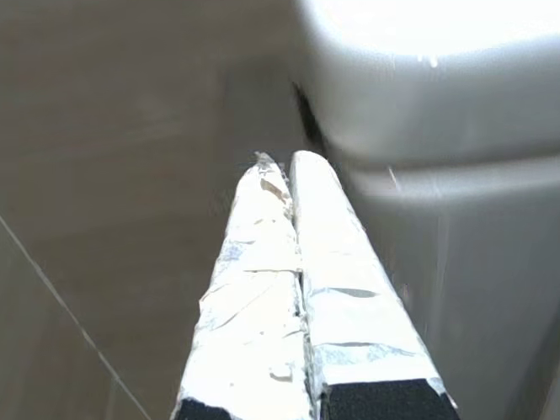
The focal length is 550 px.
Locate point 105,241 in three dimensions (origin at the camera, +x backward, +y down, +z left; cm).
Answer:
(-50.6, 2.9, 16.6)

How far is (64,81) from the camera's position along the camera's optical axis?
1.309 feet

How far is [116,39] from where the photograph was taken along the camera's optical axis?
0.385 m

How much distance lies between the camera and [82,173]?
454 millimetres

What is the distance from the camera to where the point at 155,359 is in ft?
2.081

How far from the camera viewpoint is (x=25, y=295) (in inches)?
19.43

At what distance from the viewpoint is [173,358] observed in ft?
2.083

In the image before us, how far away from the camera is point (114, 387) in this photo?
2.087 feet

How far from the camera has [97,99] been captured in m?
0.412

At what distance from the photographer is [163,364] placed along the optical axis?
2.103 ft

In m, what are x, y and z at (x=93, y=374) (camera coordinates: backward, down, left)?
(-0.595, 0.183, 0.209)
